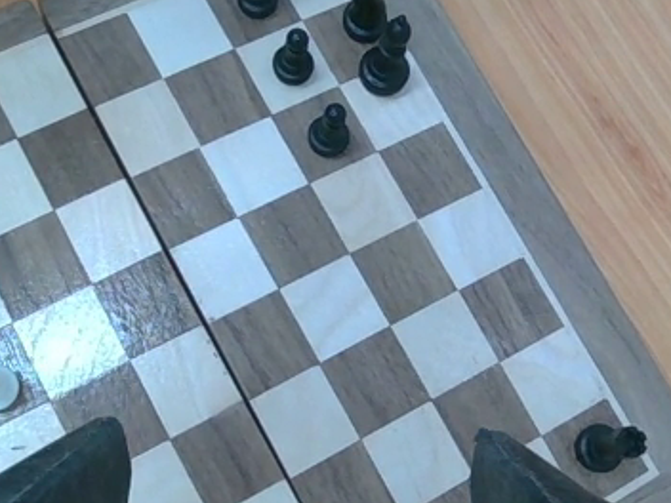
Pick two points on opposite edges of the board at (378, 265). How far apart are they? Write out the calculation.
Real size ≈ 14.2 cm
Endpoints: (221, 350), (542, 177)
Apparent size = sqrt((542 - 221)^2 + (350 - 177)^2) = 365 px
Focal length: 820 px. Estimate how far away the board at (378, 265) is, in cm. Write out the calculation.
Distance from the camera = focal length * real size / apparent size = 820 * 14.2 / 365 = 31.9 cm
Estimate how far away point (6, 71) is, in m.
0.299
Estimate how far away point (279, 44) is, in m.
0.316
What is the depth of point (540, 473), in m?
0.112
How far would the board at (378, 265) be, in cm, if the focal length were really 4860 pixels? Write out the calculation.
Distance from the camera = focal length * real size / apparent size = 4860 * 14.2 / 365 = 189.1 cm
